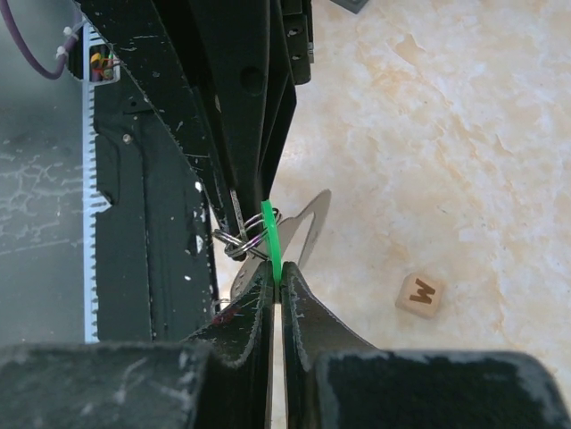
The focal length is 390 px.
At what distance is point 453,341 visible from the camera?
1.124 feet

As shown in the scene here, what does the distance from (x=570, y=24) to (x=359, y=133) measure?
0.271 m

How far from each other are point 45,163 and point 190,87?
385 mm

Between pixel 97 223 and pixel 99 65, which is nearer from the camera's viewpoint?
pixel 97 223

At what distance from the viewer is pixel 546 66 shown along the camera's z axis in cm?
41.0

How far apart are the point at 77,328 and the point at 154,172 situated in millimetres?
171

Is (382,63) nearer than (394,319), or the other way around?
(394,319)

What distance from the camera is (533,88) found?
404 millimetres

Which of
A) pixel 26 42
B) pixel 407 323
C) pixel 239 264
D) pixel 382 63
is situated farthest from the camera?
pixel 26 42

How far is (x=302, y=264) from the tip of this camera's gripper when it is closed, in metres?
0.221

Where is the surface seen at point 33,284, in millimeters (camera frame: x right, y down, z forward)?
(-253, 70, 387)

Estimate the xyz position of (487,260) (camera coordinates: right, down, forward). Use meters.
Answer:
(0.191, 0.043, 0.359)

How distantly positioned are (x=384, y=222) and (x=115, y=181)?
0.926 ft

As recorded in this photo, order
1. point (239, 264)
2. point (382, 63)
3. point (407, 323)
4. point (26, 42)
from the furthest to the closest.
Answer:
point (26, 42) > point (382, 63) > point (239, 264) > point (407, 323)

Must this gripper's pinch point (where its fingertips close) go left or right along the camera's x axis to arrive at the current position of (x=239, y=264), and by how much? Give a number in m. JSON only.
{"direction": "left", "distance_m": 0.043}

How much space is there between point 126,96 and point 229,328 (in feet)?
1.381

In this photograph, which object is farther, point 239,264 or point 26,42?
point 26,42

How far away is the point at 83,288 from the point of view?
0.382 m

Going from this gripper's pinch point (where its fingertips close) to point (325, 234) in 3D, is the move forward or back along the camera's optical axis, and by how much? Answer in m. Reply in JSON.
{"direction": "forward", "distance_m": 0.231}

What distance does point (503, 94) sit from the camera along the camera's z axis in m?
0.405

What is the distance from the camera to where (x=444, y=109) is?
406 mm

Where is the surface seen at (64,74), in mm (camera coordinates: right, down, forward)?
(-261, -165, 457)

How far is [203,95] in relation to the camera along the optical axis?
0.124 m

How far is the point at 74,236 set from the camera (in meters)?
0.397

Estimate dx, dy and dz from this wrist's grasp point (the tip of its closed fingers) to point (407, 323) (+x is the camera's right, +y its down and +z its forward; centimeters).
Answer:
(11.4, 7.8, 20.2)

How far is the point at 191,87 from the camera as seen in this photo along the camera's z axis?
120mm

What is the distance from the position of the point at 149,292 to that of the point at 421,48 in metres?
0.390
